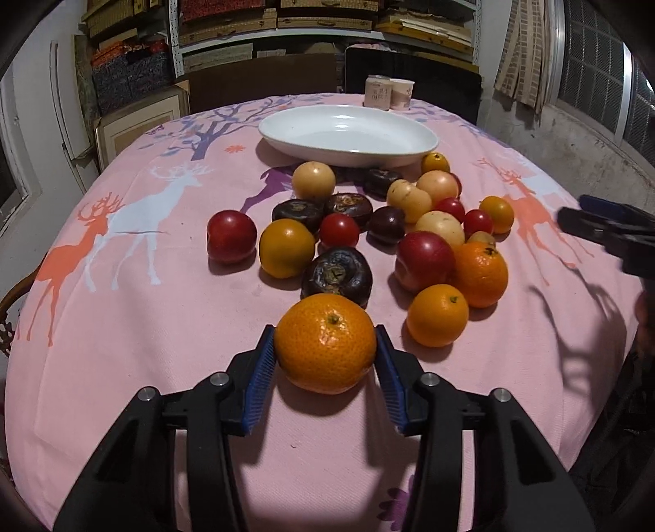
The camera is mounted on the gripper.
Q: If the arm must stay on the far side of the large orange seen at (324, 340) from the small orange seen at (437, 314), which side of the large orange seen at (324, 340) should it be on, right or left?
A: left
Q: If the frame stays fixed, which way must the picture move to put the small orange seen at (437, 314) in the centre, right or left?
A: left
